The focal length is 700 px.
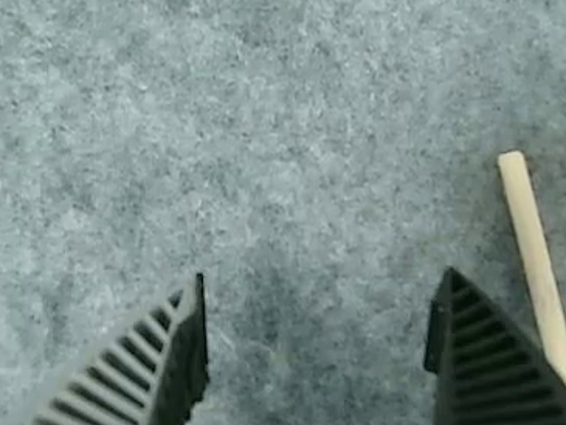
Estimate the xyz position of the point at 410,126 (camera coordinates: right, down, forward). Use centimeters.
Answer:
(3.0, -2.0, 16.4)

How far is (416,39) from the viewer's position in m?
0.165

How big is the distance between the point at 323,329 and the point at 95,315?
5.0 centimetres

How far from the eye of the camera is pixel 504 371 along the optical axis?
0.329 feet

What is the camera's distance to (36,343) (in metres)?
0.150

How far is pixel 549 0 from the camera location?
0.559 ft

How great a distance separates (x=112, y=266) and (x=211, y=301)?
23 mm

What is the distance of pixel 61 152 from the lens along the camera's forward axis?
0.504 ft

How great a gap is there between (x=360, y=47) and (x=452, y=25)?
23 mm

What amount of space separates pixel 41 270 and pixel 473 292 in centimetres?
9.1

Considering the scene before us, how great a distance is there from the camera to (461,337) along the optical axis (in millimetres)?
108

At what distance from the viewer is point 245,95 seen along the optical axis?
0.524 feet

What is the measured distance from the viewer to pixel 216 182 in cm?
15.7

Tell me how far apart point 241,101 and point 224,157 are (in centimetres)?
1.3

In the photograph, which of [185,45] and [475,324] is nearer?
[475,324]

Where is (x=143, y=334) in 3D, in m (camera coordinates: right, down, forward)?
(-0.023, 0.020, 0.114)

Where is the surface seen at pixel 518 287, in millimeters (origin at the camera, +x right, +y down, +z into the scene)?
(55, 18, 165)

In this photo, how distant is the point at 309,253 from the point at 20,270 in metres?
0.063

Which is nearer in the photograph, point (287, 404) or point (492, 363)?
point (492, 363)

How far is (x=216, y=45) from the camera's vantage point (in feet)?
0.523
